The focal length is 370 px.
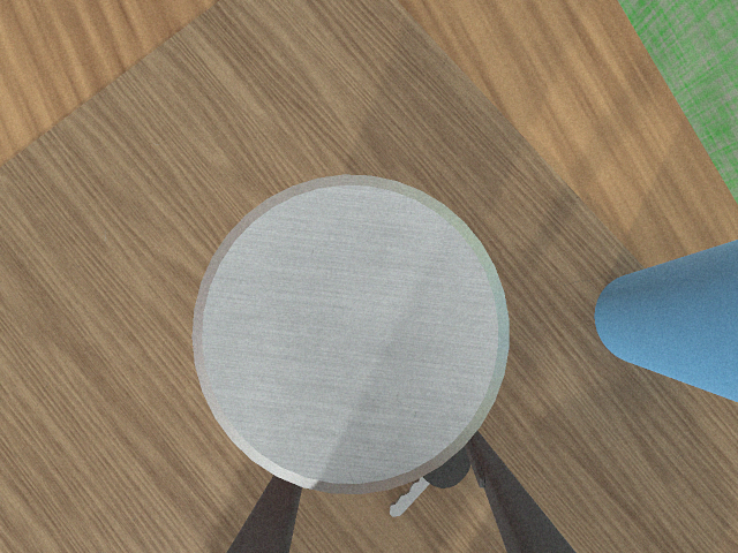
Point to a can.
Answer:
[351,334]

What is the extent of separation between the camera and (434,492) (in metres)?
0.18

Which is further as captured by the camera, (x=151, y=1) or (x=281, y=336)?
(x=151, y=1)

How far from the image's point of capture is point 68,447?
0.19 m

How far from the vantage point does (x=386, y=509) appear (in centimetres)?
18.5

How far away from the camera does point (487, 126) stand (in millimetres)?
203

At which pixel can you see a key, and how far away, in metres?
[436,479], 0.183 metres

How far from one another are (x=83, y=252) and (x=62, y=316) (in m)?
0.03

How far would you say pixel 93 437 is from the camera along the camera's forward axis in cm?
18.7

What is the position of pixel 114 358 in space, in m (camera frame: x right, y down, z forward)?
(-0.129, 0.042, 0.190)

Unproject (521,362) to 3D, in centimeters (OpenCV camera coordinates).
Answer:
(7.8, 4.4, 19.2)

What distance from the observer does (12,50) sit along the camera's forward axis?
0.681 feet

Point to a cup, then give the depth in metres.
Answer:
(678,319), 0.134 metres

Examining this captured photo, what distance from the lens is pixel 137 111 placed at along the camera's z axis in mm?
202

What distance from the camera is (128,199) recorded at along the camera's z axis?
19.8 cm

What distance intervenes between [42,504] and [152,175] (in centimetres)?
17.2

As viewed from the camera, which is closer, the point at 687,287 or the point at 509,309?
the point at 687,287

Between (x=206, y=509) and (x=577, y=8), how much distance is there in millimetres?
333

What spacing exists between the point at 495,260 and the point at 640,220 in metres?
0.08
